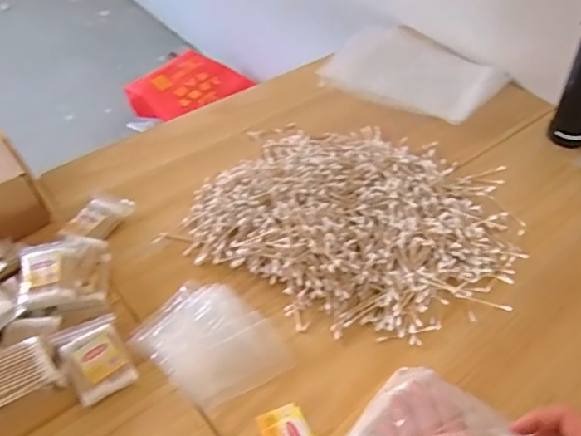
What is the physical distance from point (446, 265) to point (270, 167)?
28.1cm

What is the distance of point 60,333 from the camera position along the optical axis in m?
0.611

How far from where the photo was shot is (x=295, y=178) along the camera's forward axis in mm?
726

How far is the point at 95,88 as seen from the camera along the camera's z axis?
1.839m

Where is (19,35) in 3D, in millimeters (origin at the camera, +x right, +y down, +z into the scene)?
(-946, -638, 2047)

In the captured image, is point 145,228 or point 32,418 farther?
point 145,228

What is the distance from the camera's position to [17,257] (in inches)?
26.62

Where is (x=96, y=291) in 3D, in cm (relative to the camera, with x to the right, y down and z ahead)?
(-23.3, 9.2, 67.0)

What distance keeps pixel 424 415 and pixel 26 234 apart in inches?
22.61

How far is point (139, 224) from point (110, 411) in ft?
0.879

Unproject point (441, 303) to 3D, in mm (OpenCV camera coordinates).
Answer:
(182, 103, 612)

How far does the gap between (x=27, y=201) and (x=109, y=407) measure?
12.45 inches

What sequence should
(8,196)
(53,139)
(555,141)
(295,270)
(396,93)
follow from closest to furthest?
(295,270) → (8,196) → (555,141) → (396,93) → (53,139)

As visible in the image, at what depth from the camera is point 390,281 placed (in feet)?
2.066

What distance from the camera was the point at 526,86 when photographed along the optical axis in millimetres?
962

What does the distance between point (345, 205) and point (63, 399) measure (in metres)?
0.396

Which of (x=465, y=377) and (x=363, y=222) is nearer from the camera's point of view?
(x=465, y=377)

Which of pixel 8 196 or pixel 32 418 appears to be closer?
pixel 32 418

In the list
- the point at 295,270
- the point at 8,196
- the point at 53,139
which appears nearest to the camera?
the point at 295,270

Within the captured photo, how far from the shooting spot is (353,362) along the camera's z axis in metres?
0.588

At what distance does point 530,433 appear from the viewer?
14.53 inches

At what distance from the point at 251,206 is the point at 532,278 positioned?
1.241 ft

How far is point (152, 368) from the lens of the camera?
58.9cm
